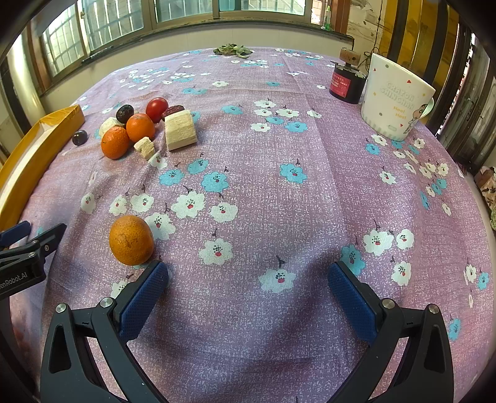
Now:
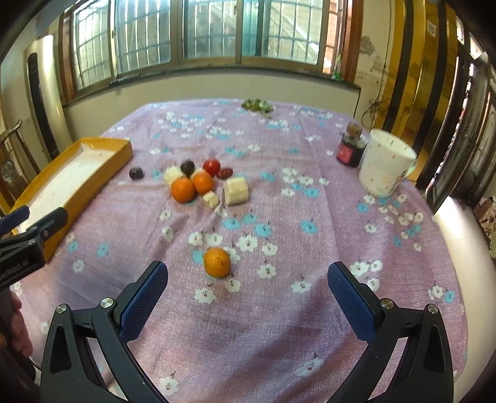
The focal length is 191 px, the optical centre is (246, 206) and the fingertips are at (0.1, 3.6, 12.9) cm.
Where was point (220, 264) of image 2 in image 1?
[124, 246]
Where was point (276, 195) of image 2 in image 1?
[242, 131]
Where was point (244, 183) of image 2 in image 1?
[188, 116]
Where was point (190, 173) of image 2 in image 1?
[127, 120]
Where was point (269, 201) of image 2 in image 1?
[231, 139]
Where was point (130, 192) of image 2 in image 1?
[71, 161]
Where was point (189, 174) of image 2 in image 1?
[126, 122]
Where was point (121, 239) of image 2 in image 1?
[52, 218]
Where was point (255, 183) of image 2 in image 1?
[212, 118]
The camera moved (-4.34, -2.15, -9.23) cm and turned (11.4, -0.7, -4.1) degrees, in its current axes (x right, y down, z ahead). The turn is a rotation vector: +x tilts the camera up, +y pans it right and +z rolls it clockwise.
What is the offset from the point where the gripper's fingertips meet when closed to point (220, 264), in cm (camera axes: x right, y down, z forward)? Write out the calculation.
Match in image 1: (124, 246)
Lens distortion: too large to triangulate
Depth by eye ≈ 17.8 cm
Right of the camera ≈ -2.6 cm
Down from the camera ≈ 5.6 cm
From the fingertips = (right, down, depth) - fingertips = (-2.6, 5.6, 17.8) - (0.1, 3.6, 12.9) = (-2.7, 2.0, 4.9) cm
Between the fingers? no
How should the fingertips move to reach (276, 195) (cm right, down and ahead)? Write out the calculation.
Match in image 1: (242, 131)
Lens distortion: small
Corrected for the turn = (242, 131) rotated by (-11.4, 0.7, 4.1) degrees = (248, 172)
Parallax in x = 248 - 276 = -28 px
Pixels from centre = 248 - 246 = 2 px
Depth = (focal length × move right - pixels from centre × move ahead) / parallax = (191 × (-4.34) - 2 × (-9.23)) / (-28) = (-828.94 - (-18.46)) / (-28) = -810.48 / (-28) = 28.9 cm
Right of the camera = (x - centre x) × depth / focal length = (276 - 246) × 28.9 / 191 = 4.5 cm
Down from the camera = (y - centre y) × depth / focal length = (195 - 206) × 28.9 / 191 = -1.7 cm
From the fingertips = (right, down, depth) - fingertips = (4.5, -1.7, 28.9) - (0.1, 3.6, 12.9) = (4.4, -5.3, 16.0) cm
Between the fingers? no
